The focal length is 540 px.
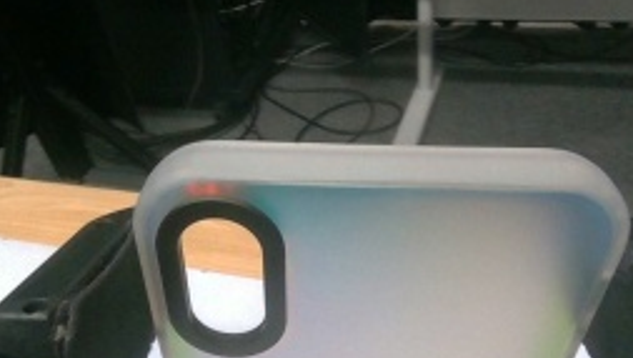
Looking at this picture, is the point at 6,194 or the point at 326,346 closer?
the point at 326,346

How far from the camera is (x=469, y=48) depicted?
1.933 metres

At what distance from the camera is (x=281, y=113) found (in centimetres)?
176.0

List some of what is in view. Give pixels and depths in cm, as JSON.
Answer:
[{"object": "frosted phone case", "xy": [381, 334], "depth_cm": 8.0}]

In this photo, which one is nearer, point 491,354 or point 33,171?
point 491,354

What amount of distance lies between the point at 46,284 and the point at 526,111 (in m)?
1.690

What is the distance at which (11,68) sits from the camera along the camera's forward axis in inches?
54.38

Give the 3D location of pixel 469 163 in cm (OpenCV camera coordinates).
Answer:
(1.9, -0.2, 6.9)

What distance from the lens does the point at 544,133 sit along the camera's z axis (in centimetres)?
152.1

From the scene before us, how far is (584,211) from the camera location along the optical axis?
0.229 ft

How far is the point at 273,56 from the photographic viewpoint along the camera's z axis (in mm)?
1979

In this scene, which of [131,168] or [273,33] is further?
[273,33]

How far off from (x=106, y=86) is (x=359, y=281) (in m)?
1.472

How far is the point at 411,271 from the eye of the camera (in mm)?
74

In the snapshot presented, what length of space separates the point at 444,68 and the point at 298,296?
1868 millimetres

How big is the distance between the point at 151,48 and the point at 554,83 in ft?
3.954

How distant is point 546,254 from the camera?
0.239 feet

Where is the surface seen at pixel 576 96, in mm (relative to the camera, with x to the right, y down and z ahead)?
(775, -244, 1640)
